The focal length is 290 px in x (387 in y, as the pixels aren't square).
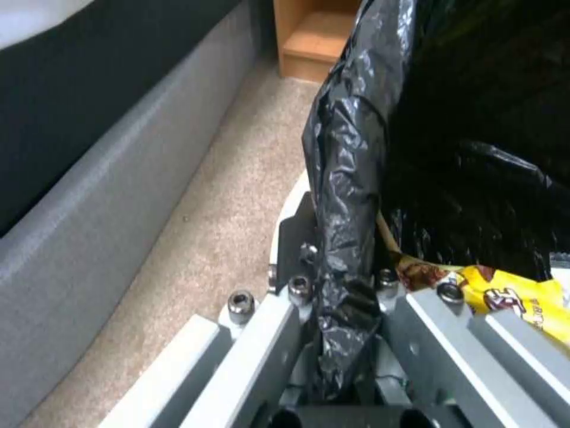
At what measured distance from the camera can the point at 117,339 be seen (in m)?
0.461

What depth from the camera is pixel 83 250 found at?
1.341 ft

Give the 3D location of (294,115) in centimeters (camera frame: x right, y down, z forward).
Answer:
(2.8, -18.4, 69.2)

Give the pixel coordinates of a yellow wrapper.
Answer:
(511, 298)

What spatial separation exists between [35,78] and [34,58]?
0.018 m

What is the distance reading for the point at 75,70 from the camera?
37.7 centimetres

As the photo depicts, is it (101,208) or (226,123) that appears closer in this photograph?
(101,208)

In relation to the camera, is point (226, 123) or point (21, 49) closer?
point (21, 49)

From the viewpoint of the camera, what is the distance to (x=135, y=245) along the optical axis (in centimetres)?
50.0

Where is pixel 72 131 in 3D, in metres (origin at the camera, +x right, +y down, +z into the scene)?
(-0.290, -0.089, 0.393)

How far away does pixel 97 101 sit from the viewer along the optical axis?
1.354 feet

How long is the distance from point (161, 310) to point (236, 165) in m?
0.267

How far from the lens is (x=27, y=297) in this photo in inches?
14.08

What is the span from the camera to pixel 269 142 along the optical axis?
2.128 feet

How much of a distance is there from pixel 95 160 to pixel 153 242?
16.4 centimetres

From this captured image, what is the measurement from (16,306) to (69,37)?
0.848 feet

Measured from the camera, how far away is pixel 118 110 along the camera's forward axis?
0.446m

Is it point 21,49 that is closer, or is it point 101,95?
point 21,49
